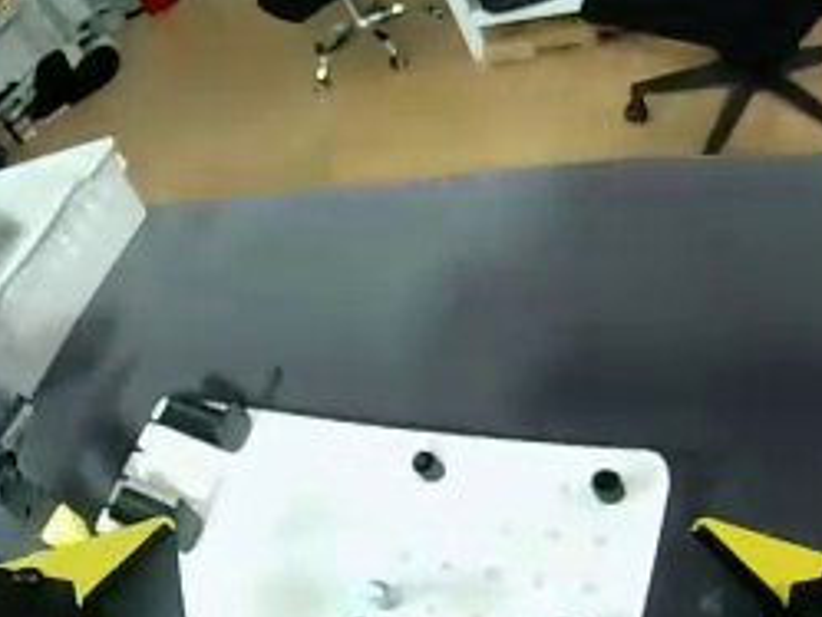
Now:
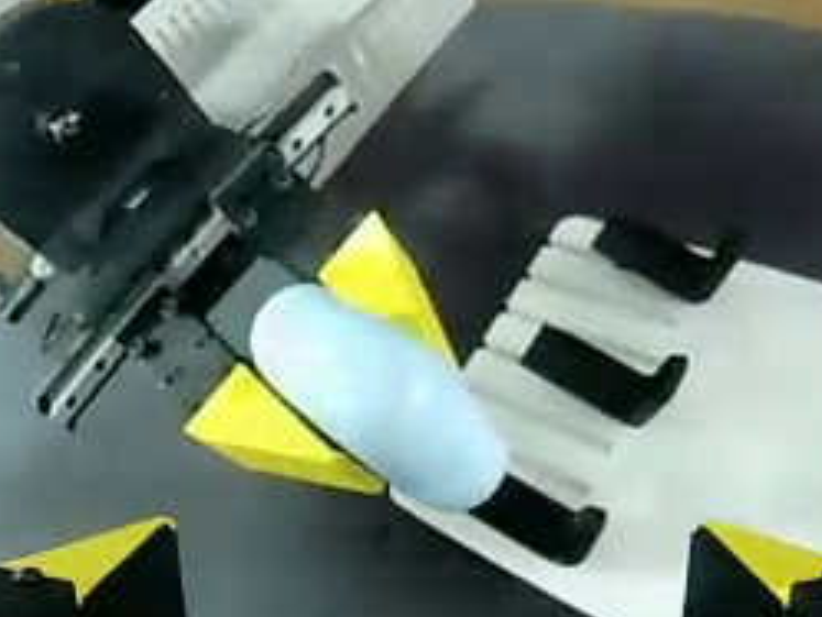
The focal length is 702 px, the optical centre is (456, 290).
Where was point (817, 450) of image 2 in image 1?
[308, 560]
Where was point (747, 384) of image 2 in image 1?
[263, 515]
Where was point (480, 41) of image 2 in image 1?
[142, 252]
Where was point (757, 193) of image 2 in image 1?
[300, 353]
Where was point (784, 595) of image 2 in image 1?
on the gripper
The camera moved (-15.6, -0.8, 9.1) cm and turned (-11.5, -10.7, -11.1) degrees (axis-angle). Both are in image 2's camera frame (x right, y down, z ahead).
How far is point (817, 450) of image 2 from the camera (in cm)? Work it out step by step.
In image 1: (308, 560)
Lens distortion: too large to triangulate
Depth: about 22.6 cm
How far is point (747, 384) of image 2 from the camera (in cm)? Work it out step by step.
In image 1: (263, 515)
Lens distortion: too large to triangulate
Depth: about 25.2 cm
